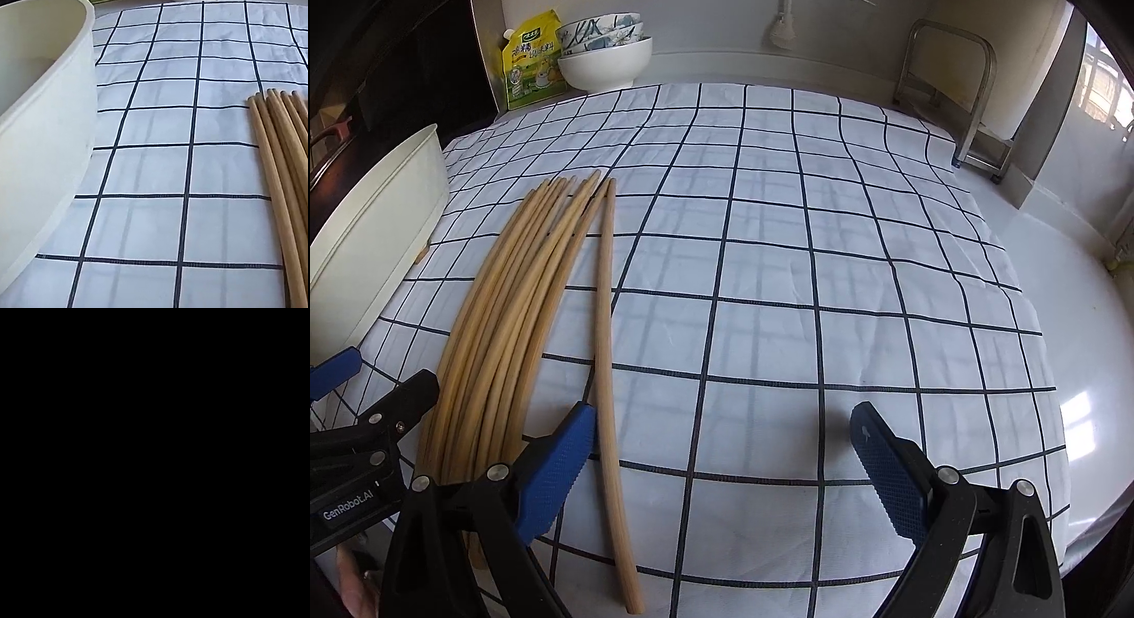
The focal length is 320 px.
direct distance the white checked cloth near <186, 189>–the point at <274, 254> (millimeters) = 57
the white checked cloth near <186, 189> camera range (millimeters) = 165
the point at <174, 291> ↔ the point at <92, 95> distance (millimeters) = 108
the point at <189, 263> ↔ the point at <274, 145> distance (millimeters) = 86
distance from camera to the point at <230, 179> (millimeters) = 166
the point at <274, 145> z distance from camera (millimeters) = 175
the point at <274, 254> range from camera (millimeters) = 130
camera proximity the point at <92, 95> vs the point at <174, 291> = point at <174, 291>
